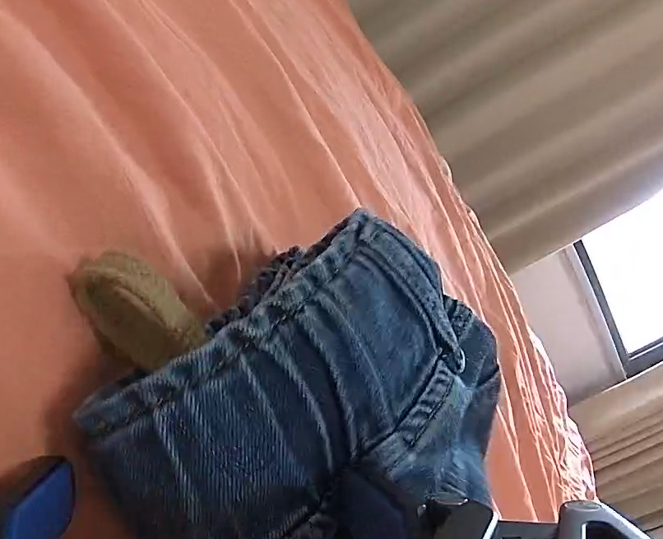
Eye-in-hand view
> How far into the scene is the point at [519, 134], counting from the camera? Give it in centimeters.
About 148.7 cm.
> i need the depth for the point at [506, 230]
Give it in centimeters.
About 159.9 cm.
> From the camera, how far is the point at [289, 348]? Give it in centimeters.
About 14.0 cm.
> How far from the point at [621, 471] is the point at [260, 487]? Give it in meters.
About 2.093 m.
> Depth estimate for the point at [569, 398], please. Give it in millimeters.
About 1909 mm.
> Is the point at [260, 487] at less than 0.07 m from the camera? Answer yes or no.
No.
